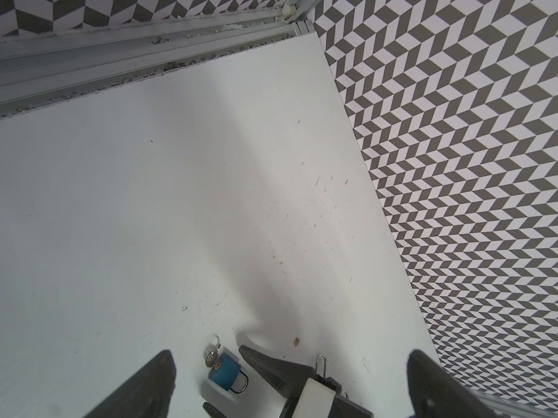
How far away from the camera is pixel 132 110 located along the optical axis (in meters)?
0.218

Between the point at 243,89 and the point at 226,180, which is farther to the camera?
the point at 243,89

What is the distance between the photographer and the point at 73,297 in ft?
0.552

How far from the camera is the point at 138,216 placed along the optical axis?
0.674 ft

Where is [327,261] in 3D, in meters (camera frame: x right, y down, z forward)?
(0.083, 0.083, 0.381)

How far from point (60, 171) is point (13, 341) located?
0.350ft

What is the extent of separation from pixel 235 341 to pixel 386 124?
0.471 meters

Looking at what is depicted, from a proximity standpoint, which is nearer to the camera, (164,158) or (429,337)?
(164,158)

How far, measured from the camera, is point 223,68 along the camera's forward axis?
296mm

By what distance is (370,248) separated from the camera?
0.489 meters

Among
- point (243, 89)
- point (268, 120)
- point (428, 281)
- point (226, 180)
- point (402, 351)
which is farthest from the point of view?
point (428, 281)

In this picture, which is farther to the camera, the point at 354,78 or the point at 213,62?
the point at 354,78

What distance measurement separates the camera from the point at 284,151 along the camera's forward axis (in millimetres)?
348

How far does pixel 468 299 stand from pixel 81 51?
84.3cm

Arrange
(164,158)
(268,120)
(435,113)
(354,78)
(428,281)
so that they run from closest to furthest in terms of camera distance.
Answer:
(164,158) → (268,120) → (435,113) → (354,78) → (428,281)

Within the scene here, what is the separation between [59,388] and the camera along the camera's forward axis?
0.508 feet

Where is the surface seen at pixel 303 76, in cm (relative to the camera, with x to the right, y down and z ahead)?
(4.3, -20.2, 40.2)

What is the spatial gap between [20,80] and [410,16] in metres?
0.492

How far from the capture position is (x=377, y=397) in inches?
16.69

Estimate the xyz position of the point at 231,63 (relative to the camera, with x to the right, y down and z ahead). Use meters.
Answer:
(-0.056, -0.165, 0.304)

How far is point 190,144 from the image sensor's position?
0.819ft

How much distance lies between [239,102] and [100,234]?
205mm

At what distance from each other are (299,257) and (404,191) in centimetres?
34.7
